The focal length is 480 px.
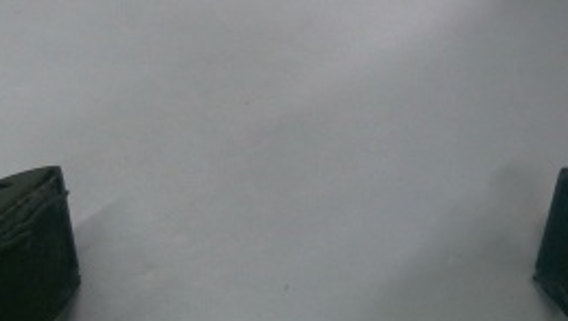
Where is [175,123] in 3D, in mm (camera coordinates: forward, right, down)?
(110, -25, -8)

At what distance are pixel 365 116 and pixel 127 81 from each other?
0.057 metres

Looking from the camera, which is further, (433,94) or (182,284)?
(433,94)

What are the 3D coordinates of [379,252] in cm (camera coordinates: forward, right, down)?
(9.7, 2.0, 1.9)

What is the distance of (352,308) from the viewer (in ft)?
0.301

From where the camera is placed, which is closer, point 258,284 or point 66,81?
point 258,284

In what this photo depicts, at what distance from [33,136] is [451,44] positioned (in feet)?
0.337

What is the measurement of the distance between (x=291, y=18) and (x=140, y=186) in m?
0.058

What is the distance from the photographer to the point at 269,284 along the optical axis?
0.093 metres

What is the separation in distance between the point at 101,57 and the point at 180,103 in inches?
0.96

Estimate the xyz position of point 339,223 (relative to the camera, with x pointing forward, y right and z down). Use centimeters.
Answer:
(10.0, 1.2, 1.3)

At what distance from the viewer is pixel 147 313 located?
0.296 feet

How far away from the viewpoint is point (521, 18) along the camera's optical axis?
0.126 metres

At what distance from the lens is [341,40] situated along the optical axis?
0.121m

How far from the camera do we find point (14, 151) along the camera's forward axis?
10.6 cm

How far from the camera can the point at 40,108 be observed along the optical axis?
0.111 meters

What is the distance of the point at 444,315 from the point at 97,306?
68 mm

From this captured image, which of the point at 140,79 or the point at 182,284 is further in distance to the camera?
the point at 140,79

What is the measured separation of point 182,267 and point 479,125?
0.243 feet

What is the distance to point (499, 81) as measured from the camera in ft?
0.383

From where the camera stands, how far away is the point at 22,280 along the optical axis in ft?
0.222
